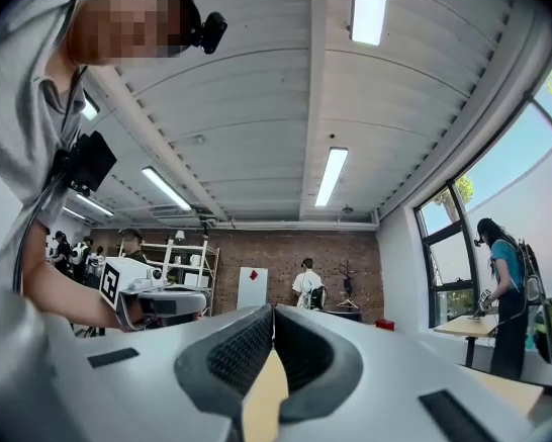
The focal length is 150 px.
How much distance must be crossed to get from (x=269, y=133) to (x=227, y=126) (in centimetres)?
50.0

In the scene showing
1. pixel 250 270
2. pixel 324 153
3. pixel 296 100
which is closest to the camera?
pixel 296 100

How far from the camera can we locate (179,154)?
1.99 m

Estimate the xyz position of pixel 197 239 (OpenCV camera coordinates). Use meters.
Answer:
(-2.080, 0.469, 3.775)

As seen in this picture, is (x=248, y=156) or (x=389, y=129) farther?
(x=248, y=156)

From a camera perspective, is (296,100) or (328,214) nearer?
(296,100)

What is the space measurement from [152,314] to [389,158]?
2675 millimetres

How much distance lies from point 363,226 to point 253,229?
252.2cm

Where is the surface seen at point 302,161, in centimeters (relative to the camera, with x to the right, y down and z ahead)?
(38.3, -85.9, 211.4)

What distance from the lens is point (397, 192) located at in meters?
2.45

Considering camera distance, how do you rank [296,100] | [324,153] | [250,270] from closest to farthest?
[296,100] → [324,153] → [250,270]

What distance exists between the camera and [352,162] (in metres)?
2.04

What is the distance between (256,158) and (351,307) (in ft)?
10.77

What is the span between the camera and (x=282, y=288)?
122.92 inches

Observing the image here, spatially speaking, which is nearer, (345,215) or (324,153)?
(324,153)

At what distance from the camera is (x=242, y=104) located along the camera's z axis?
1391 millimetres

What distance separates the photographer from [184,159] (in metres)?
2.09

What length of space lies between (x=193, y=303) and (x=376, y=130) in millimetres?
2224

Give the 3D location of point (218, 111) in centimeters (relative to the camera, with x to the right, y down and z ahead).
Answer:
(-62.7, -121.8, 145.0)

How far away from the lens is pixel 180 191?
2.81 m

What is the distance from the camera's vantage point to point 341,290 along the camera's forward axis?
2.97m

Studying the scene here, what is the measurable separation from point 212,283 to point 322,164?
10.570 ft

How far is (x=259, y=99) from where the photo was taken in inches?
52.84
